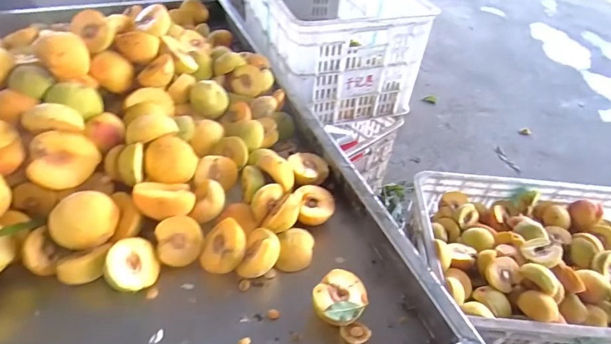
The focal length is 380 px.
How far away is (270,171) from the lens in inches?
23.23

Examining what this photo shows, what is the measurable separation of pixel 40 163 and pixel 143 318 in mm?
258

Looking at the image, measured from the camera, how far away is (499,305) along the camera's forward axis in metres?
0.655

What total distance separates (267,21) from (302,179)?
57.7 cm

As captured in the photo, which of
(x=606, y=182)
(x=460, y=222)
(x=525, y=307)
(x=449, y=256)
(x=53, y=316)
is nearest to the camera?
(x=53, y=316)

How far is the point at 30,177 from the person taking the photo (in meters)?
0.525

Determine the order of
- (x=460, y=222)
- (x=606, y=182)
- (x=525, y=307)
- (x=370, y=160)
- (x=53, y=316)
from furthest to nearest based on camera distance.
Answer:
(x=606, y=182), (x=370, y=160), (x=460, y=222), (x=525, y=307), (x=53, y=316)

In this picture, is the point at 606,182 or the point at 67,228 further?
the point at 606,182

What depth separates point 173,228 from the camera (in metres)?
0.507

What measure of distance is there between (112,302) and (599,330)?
746 millimetres

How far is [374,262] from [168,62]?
469 mm

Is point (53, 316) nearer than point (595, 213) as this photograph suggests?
Yes

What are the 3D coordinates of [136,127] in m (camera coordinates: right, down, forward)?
(-0.254, -0.067, 0.583)

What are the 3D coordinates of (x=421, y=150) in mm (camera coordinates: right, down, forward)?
(439, -80, 1424)

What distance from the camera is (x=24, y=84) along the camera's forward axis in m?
0.575

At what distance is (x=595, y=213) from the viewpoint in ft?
2.762

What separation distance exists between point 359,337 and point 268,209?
8.68 inches

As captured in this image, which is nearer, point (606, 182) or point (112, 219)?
point (112, 219)

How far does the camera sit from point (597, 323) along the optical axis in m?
0.669

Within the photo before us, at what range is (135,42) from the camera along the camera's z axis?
0.661 meters

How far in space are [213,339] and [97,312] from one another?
5.85 inches

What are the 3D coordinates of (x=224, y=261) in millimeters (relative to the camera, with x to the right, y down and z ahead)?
(-101, 112, 483)

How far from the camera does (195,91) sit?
0.704m
